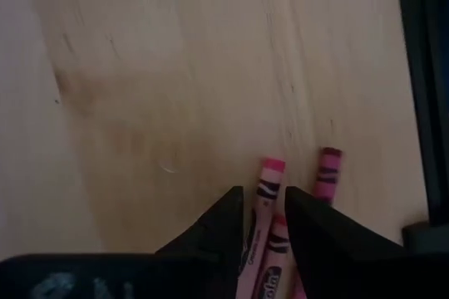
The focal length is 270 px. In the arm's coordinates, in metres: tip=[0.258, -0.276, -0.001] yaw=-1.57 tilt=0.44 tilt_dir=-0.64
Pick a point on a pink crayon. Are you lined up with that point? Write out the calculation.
Pink crayon: at (268, 178)
Where the gripper would land: (267, 198)
Gap right in the picture ~ 0.000 m
Gap up in the picture ~ 0.009 m
Picture right, in the arm's axes = (cos(yaw), sin(yaw)) = (cos(-1.57), sin(-1.57)) = (0.001, -1.000)
Picture up, in the arm's axes = (-sin(yaw), cos(yaw)) = (1.000, 0.001)
Move = gap right * picture right + gap up * picture up = 0.000 * (0.001, -1.000) + 0.009 * (1.000, 0.001) = (0.009, 0.000) m
Target = tip + move = (0.258, -0.276) + (0.009, 0.000) = (0.267, -0.276) m
Length of the move = sqrt(0.009**2 + 0.000**2) = 0.009 m
Lined up (within 0.02 m)? 0.009 < 0.02, so yes
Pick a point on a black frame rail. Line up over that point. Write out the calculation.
Black frame rail: at (428, 124)
Where the gripper would land: (267, 198)
Gap right in the picture ~ 0.086 m
Gap up in the picture ~ 0.033 m
Picture right, in the arm's axes = (cos(yaw), sin(yaw)) = (cos(-1.57), sin(-1.57)) = (0.001, -1.000)
Picture up, in the arm's axes = (-sin(yaw), cos(yaw)) = (1.000, 0.001)
Move = gap right * picture right + gap up * picture up = 0.086 * (0.001, -1.000) + 0.033 * (1.000, 0.001) = (0.033, -0.086) m
Target = tip + move = (0.258, -0.276) + (0.033, -0.086) = (0.291, -0.362) m
Length of the move = sqrt(0.033**2 + (-0.086)**2) = 0.092 m
Lined up already (within 0.02 m)? 0.092 >= 0.02, so no
